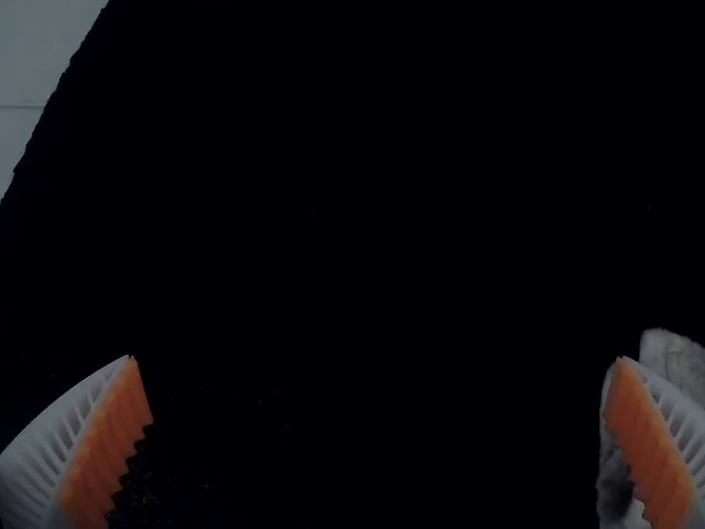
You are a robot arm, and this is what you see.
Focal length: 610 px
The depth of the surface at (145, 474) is 205 millimetres.
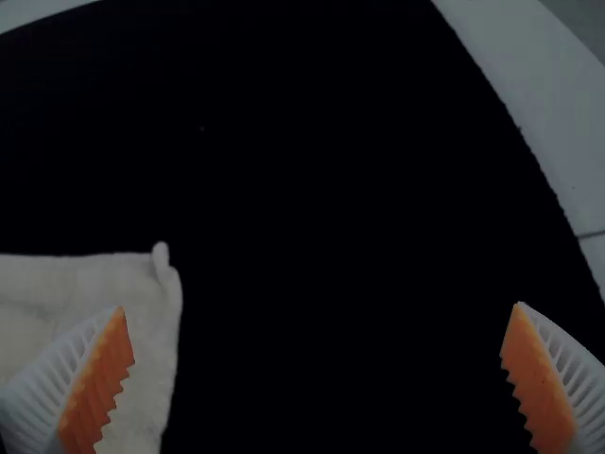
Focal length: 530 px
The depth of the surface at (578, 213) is 343 millimetres.
